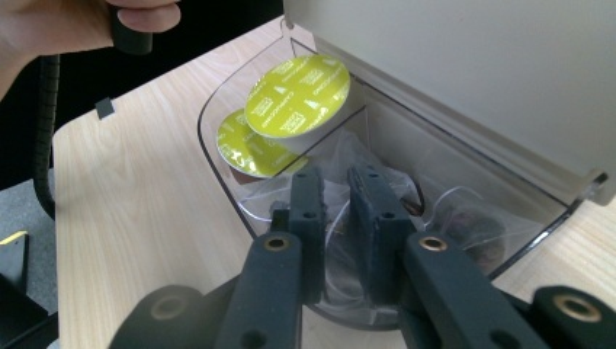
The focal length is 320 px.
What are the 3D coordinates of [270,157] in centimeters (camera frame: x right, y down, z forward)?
(-1.8, -0.9, 16.3)

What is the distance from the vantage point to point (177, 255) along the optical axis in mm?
248

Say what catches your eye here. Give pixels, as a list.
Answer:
- clear crinkled wrapper [334, 246]

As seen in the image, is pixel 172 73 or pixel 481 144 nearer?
pixel 481 144

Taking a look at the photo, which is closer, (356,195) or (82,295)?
(356,195)

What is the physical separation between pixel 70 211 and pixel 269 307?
0.343 meters

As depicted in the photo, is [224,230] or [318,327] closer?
[318,327]

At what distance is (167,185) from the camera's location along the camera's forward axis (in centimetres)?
30.3

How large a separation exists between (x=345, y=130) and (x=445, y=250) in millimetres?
92

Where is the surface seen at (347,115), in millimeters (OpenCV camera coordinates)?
(19, -28, 147)

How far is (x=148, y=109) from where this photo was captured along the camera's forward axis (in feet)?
1.329

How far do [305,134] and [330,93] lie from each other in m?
0.022

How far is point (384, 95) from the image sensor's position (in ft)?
0.448

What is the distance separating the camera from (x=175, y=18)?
20.8 centimetres

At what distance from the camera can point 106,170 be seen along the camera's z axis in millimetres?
341

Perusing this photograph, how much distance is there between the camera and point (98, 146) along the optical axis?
1.233ft

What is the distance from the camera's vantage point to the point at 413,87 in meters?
0.119

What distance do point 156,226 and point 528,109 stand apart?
27.5 cm
